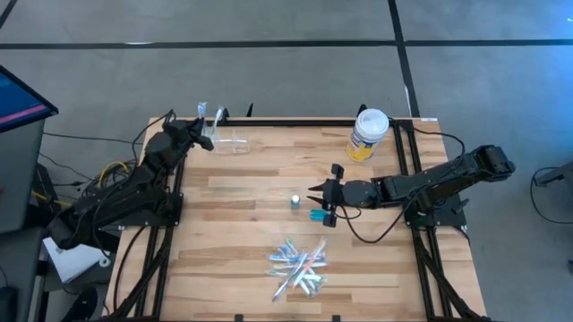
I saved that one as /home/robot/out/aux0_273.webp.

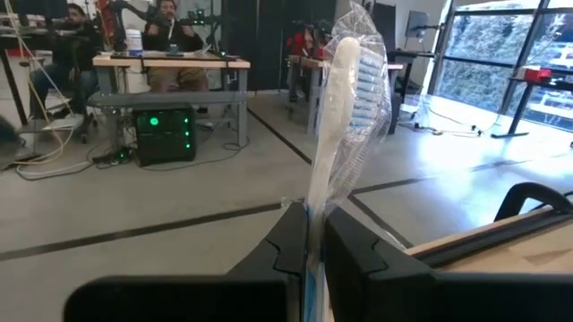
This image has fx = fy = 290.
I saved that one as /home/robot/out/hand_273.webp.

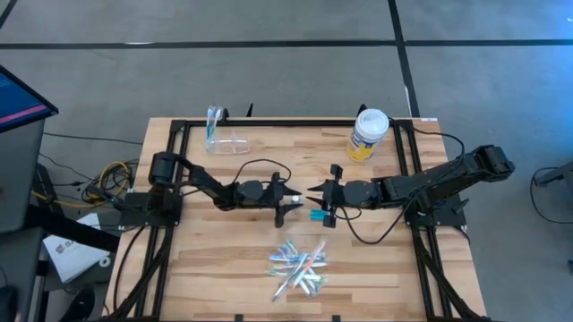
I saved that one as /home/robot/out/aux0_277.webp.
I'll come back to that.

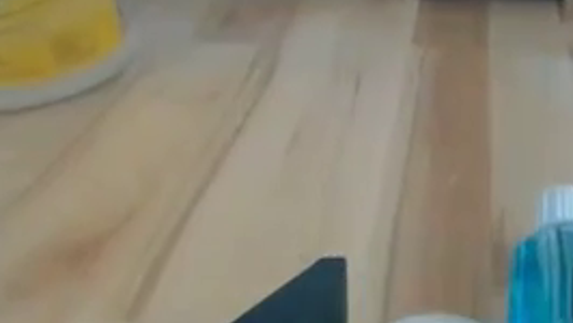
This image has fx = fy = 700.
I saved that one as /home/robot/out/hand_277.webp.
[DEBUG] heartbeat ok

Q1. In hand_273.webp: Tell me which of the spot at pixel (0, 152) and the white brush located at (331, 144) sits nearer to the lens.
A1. white brush located at (331, 144)

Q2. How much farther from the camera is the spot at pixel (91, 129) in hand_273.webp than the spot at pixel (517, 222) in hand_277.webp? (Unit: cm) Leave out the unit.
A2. 298

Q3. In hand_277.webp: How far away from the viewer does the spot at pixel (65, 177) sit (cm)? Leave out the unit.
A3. 30

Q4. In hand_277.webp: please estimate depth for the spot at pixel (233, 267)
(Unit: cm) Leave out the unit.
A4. 25

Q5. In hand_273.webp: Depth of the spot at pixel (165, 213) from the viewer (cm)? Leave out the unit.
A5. 197

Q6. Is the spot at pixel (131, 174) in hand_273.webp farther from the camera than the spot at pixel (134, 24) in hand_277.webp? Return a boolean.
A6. True

